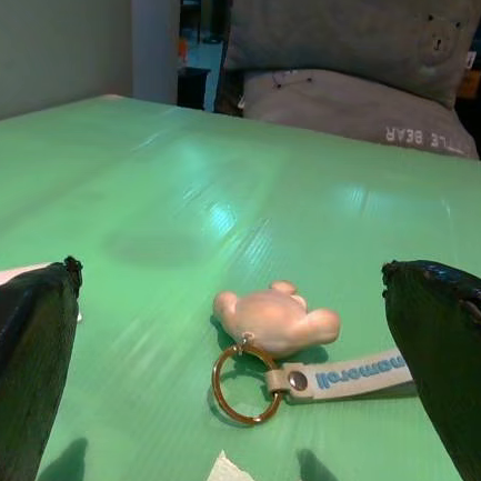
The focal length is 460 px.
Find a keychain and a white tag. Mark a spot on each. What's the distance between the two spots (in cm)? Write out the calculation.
Keychain: pixel (271, 324), depth: about 18.3 cm
White tag: pixel (380, 371), depth: about 18.4 cm
Gap across the image: about 4.8 cm
Depth gap = 18.4 - 18.3 = 0.1 cm
Distance = sqrt(gap across the image^2 + depth gap^2) = sqrt(4.8^2 + 0.1^2) = 4.8 cm
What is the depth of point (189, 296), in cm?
23.9
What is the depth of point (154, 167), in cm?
40.4
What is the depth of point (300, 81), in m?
0.835
